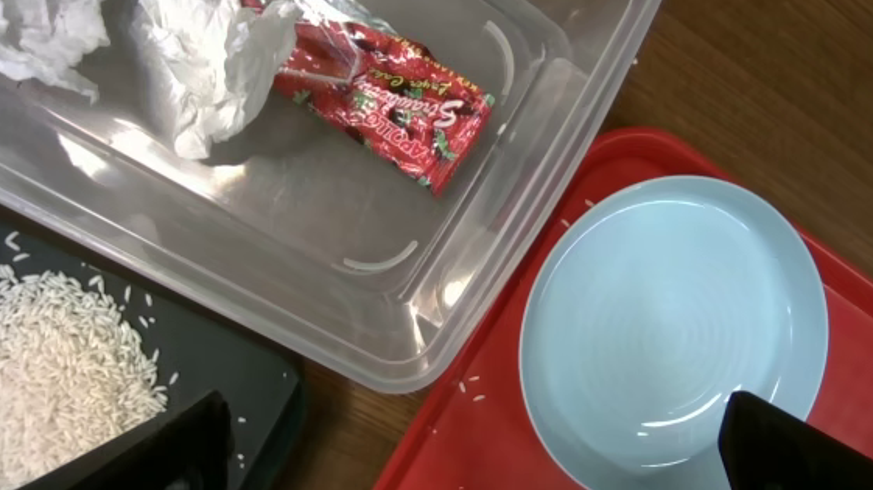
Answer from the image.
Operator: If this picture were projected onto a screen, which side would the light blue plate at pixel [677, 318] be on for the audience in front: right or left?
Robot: Right
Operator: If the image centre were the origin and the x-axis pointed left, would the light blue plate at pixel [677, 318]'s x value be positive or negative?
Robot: Negative
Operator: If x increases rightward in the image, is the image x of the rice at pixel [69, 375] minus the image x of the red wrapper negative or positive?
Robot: Negative
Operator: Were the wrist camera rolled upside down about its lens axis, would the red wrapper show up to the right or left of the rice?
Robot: Left
